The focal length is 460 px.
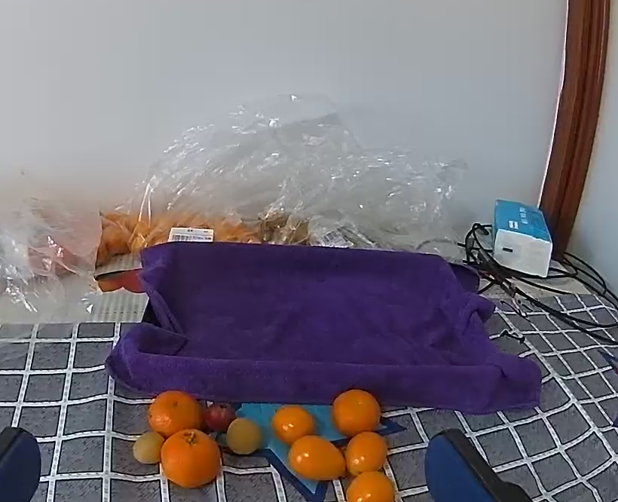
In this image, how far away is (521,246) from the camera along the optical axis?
0.611 meters

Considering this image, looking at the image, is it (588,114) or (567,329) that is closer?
(567,329)

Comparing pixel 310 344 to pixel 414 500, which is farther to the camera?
pixel 310 344

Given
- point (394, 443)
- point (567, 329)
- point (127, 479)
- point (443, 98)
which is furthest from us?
point (443, 98)

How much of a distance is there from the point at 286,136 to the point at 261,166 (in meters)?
0.053

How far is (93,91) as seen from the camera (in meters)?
0.539

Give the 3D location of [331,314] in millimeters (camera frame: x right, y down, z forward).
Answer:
(24, 65, 479)

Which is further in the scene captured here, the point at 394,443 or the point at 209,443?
the point at 394,443

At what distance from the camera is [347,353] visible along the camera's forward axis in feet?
1.397

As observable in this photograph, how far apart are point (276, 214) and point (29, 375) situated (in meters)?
0.362

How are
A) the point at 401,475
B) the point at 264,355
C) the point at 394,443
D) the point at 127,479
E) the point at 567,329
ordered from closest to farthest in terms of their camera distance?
the point at 127,479 < the point at 401,475 < the point at 394,443 < the point at 264,355 < the point at 567,329

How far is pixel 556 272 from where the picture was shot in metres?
0.651

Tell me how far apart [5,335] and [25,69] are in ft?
1.182

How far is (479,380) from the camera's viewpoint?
37.6 centimetres

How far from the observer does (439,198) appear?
0.637m

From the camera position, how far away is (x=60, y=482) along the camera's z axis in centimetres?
26.4

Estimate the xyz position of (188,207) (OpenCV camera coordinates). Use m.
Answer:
(-0.151, -0.056, 0.573)

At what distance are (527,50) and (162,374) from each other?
0.717 m

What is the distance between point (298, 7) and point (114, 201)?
36.9 centimetres

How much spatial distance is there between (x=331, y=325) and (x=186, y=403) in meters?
0.182

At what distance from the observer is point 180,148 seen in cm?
55.4

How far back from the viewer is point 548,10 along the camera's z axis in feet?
2.072

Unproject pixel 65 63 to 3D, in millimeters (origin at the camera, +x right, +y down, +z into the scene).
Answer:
(-306, -256, 513)
